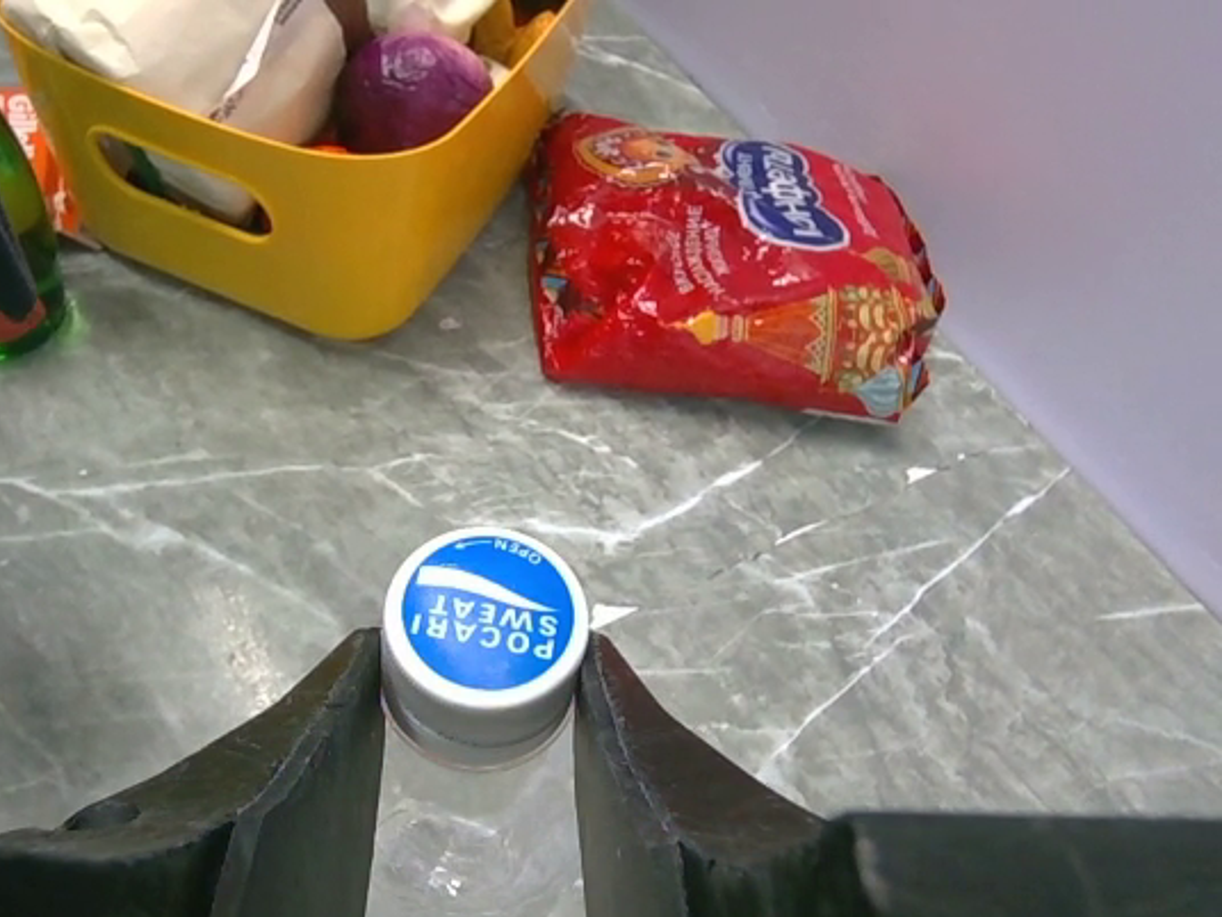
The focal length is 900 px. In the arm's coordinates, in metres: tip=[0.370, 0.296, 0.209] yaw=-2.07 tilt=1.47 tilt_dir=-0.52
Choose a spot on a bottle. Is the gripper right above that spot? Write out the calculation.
Bottle: at (484, 621)
Spot straight below the gripper: (477, 653)
Offset right in the picture ≈ -0.002 m
Offset up in the picture ≈ -0.007 m, after correcting for the viewing angle (in raw pixels, the point is above the landing spot)
Picture right, in the arm's axes = (cos(yaw), sin(yaw)) = (cos(-2.07), sin(-2.07)) = (-0.479, -0.878)
Picture up, in the arm's axes = (-sin(yaw), cos(yaw)) = (0.878, -0.479)
Move = offset right * picture right + offset up * picture up = -0.002 * (-0.479, -0.878) + (-0.007) * (0.878, -0.479) = (-0.005, 0.005) m
Goal = tip + move = (0.370, 0.296) + (-0.005, 0.005) = (0.365, 0.301) m
Distance to move = sqrt((-0.005)^2 + 0.005^2) = 0.007 m
Lined up (within 0.02 m)? 0.007 < 0.02, so yes
